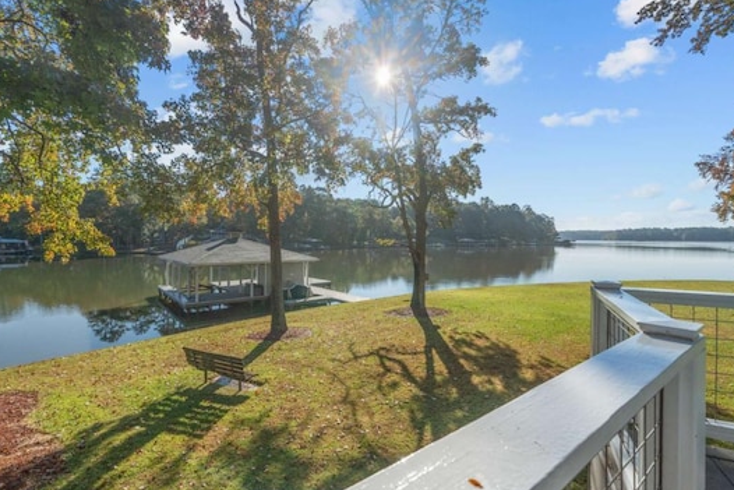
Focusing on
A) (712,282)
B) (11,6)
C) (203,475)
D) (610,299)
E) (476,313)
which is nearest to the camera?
(610,299)

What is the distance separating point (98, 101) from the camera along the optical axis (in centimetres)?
417

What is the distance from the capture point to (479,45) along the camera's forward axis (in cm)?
1159

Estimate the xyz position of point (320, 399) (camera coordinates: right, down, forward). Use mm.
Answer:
(-735, 2397, 6343)

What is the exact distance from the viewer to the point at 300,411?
5.96 metres

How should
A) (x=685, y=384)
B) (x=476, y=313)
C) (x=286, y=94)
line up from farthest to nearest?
(x=476, y=313) > (x=286, y=94) > (x=685, y=384)

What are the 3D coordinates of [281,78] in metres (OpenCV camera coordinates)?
(-2.12, -4.09, 9.86)

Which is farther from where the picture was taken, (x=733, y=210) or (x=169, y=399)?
(x=733, y=210)

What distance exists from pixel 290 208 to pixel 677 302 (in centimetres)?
1085

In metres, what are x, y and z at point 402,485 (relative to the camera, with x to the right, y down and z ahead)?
(0.06, 0.38, 0.66)

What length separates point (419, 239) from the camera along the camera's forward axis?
42.9ft

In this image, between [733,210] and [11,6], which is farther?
[733,210]

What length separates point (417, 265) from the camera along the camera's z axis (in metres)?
12.8

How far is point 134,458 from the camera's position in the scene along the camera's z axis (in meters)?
4.71

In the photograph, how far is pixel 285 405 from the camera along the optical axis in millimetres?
6184

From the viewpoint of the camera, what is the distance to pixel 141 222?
50.8 metres

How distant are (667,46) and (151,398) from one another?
10442 mm

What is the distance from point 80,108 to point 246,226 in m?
53.2

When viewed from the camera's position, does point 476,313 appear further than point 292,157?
Yes

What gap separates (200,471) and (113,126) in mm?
4115

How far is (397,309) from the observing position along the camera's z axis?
43.4 ft

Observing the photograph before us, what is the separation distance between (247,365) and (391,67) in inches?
369

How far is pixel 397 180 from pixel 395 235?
57019 mm
